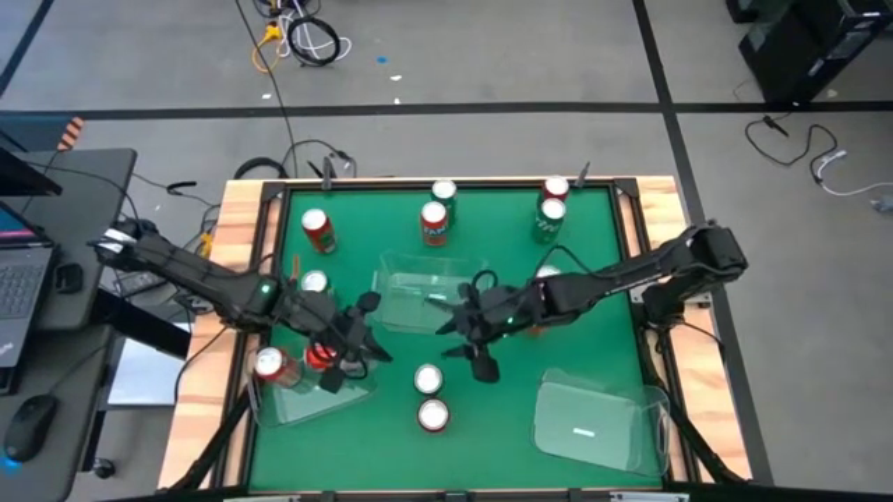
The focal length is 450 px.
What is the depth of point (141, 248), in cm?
67.8
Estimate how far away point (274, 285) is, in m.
0.73
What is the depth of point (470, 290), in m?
0.83
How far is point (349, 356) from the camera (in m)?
0.77
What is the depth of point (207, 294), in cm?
84.8
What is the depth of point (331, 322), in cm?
75.6
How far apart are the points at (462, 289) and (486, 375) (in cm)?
16.4
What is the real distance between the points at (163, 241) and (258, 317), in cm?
18.7
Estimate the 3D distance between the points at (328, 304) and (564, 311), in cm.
37.0
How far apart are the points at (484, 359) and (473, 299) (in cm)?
11.7
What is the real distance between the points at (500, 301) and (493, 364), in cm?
14.7
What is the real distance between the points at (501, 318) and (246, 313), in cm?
40.6
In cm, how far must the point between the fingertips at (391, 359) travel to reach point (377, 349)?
3.7
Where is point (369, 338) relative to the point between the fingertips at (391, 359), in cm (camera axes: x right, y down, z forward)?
-3.5, -4.5, -3.5
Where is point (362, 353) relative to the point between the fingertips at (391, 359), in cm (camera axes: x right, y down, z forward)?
-4.5, -2.1, -4.5
